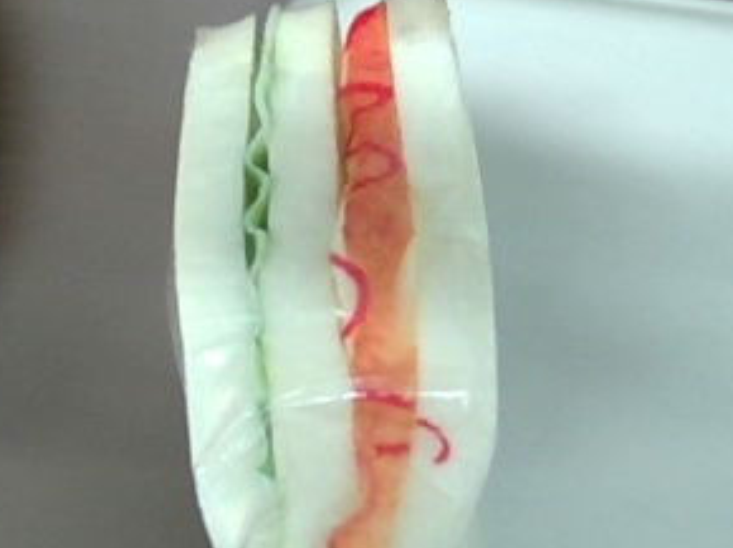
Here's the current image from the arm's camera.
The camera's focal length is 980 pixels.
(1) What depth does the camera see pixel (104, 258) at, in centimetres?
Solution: 33.9cm.
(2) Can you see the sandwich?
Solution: Yes.
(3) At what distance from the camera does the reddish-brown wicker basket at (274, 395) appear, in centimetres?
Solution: Not in frame.
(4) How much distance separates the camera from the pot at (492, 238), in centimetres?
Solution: Not in the image.
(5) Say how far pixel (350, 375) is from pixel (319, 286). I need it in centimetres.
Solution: 1.3cm.
